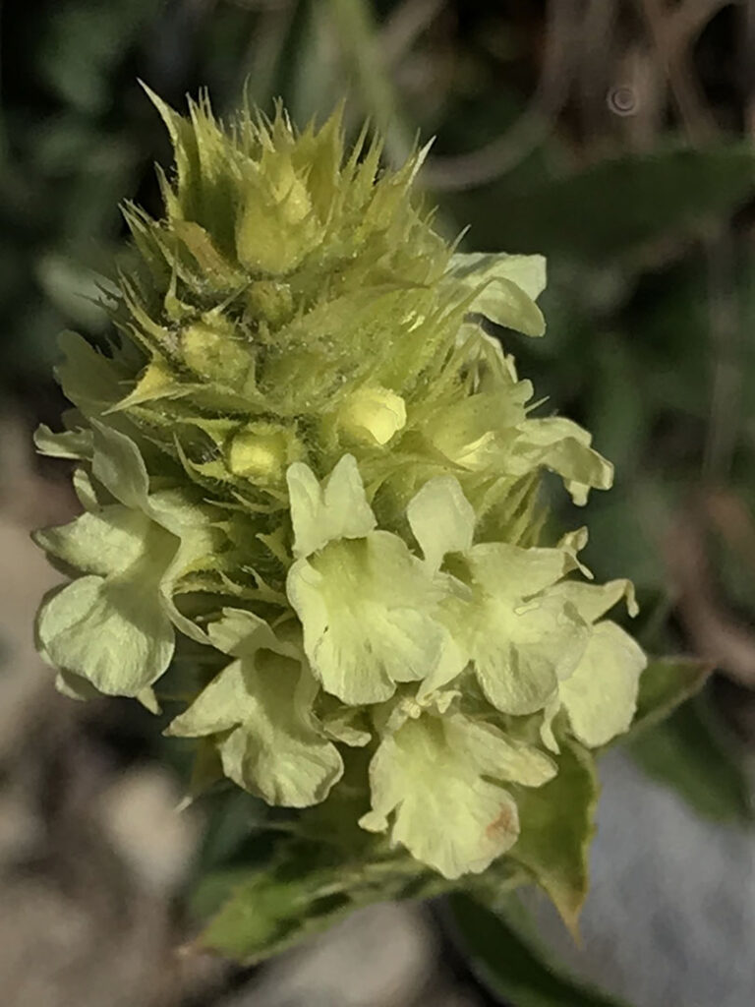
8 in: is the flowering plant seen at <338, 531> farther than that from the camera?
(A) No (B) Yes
(A)
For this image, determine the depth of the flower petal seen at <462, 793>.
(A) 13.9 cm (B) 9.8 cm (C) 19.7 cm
(B)
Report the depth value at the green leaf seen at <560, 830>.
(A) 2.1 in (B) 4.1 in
(B)
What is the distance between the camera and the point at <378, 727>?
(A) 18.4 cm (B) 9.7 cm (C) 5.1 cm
(B)
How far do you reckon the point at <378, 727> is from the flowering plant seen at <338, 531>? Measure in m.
0.012 m
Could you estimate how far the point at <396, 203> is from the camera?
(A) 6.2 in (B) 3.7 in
(B)
